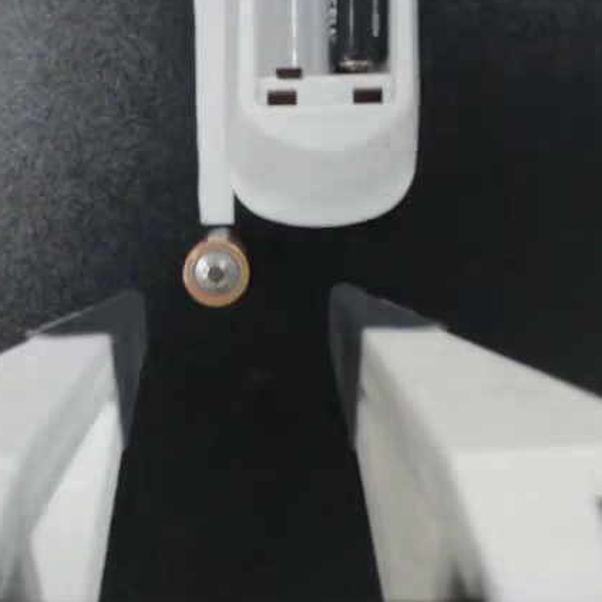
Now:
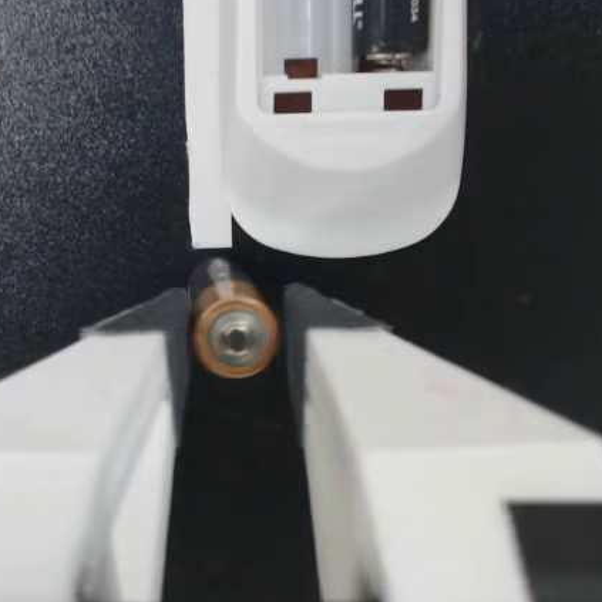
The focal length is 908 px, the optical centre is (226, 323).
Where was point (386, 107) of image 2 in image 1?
[355, 102]
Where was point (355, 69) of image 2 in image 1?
[330, 72]
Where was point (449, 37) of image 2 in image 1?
[403, 47]
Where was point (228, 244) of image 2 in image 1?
[231, 220]
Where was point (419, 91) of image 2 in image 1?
[380, 90]
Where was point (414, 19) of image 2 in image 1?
[376, 34]
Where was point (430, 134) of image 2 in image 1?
[390, 123]
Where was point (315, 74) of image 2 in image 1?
[299, 76]
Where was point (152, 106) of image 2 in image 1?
[172, 108]
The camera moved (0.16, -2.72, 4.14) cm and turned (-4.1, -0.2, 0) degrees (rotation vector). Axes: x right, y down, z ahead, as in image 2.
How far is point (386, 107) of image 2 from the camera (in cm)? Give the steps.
Match in image 1: (355, 102)
Lens distortion: small
Without the rotation = (355, 102) rotated by (4.1, 0.2, 0) degrees = (361, 32)
Shift in y = 32 - 107 = -75 px
Pixels from centre = 32 - 323 = -291 px
Depth = (focal length * move down - pixels from centre * move ahead) / shift = (908 * (-2.72) - (-291) * 4.14) / (-75) = (-2469.76 - (-1204.74)) / (-75) = -1265.02 / (-75) = 16.9 cm
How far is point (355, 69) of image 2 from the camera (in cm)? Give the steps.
Match in image 1: (330, 72)
Lens distortion: small
Without the rotation = (330, 72) rotated by (4.1, 0.2, 0) degrees = (336, 0)
Shift in y = 0 - 69 = -69 px
Pixels from centre = 0 - 323 = -323 px
Depth = (focal length * move down - pixels from centre * move ahead) / shift = (908 * (-2.72) - (-323) * 4.14) / (-69) = (-2469.76 - (-1337.22)) / (-69) = -1132.54 / (-69) = 16.4 cm
